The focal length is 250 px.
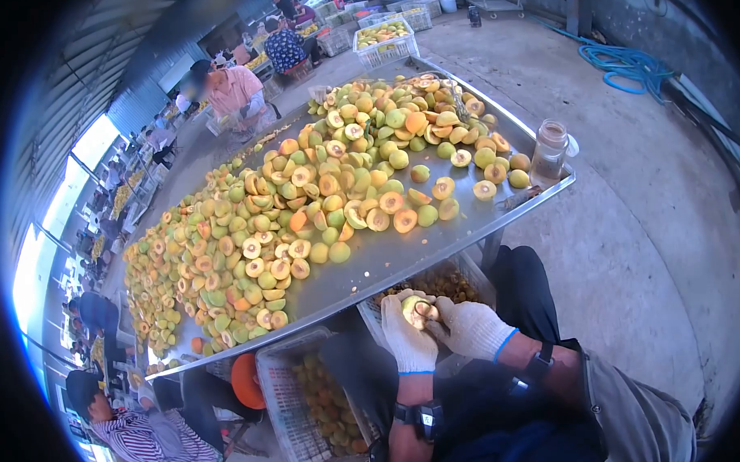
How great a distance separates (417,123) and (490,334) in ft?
2.183

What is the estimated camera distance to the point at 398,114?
0.758 m

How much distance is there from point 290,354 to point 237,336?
39.8cm

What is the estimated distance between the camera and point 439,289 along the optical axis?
0.862 meters

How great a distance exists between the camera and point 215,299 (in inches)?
25.75

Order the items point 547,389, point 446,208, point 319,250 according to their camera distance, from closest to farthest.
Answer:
point 547,389 → point 446,208 → point 319,250

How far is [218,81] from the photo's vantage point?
4.418ft

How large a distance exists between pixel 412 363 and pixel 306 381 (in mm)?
774

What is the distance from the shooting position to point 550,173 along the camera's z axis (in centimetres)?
52.5

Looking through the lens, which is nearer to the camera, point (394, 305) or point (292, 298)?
point (394, 305)

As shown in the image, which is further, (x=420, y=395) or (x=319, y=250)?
(x=319, y=250)

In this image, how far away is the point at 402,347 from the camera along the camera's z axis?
0.352 m

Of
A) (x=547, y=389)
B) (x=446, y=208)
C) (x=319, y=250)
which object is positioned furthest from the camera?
(x=319, y=250)

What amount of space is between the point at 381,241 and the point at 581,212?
1016 mm

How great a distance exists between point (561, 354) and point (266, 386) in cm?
90.4

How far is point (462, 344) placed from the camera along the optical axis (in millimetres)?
341

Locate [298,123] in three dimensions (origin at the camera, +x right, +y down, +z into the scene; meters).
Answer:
(-0.411, -0.602, 1.280)

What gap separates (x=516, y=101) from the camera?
1.354 meters

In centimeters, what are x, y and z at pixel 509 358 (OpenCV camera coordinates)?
(20.4, 19.2, 29.5)

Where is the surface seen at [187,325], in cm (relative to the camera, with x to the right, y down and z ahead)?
(-86.2, 43.2, 87.3)

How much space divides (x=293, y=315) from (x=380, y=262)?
1.055 ft

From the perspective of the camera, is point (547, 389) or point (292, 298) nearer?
point (547, 389)

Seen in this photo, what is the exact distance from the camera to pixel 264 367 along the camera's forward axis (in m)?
0.775
